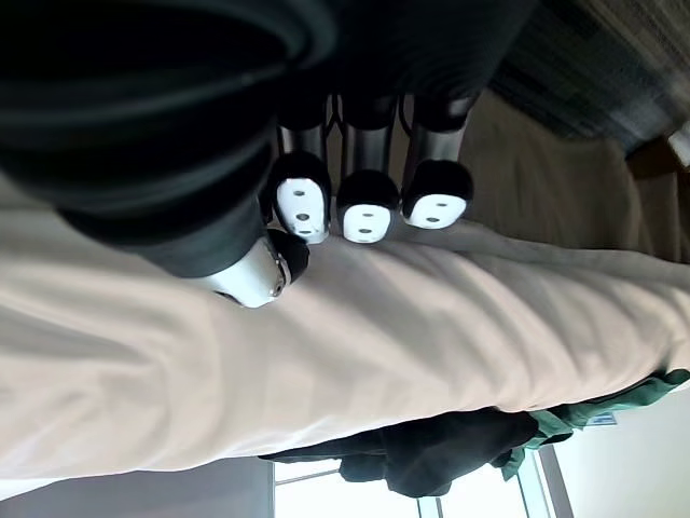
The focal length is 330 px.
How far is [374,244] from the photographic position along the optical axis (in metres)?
0.191

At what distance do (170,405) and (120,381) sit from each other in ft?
0.075

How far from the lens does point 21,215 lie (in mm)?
120

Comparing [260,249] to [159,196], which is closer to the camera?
[159,196]

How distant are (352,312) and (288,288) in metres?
0.035

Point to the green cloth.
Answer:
(604, 405)

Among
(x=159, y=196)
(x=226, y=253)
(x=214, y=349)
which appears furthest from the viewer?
(x=214, y=349)

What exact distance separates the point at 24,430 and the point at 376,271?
0.535ft

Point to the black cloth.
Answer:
(431, 454)

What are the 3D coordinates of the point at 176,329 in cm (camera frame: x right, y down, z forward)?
(-6.5, 2.4, 13.3)

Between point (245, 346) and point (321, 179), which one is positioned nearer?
point (321, 179)

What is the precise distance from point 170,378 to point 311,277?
74 millimetres

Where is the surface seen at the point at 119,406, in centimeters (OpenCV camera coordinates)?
(-8.4, 5.2, 12.5)

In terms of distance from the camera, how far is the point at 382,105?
89 millimetres

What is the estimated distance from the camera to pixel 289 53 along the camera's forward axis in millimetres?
54

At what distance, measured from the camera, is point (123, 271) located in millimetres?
124

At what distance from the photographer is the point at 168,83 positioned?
1.78 inches

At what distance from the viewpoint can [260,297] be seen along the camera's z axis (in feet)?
0.350

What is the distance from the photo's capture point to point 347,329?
16.3cm
